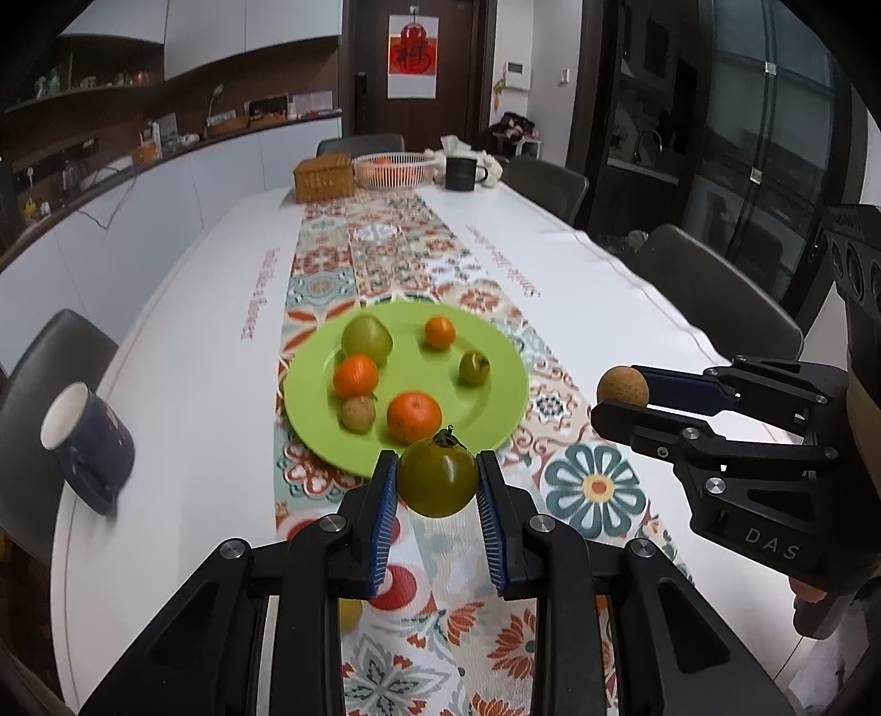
**Question:** Estimate the offset from the camera to the green pear in centimeters, expressed along x right, y up, z backward.
**Answer:** -6.2, 3.1, -29.4

**Question:** Using a camera-centered coordinate system with x right, y up, z backward, where is the black mug, in centimeters?
**Answer:** 6.4, 54.3, -79.6

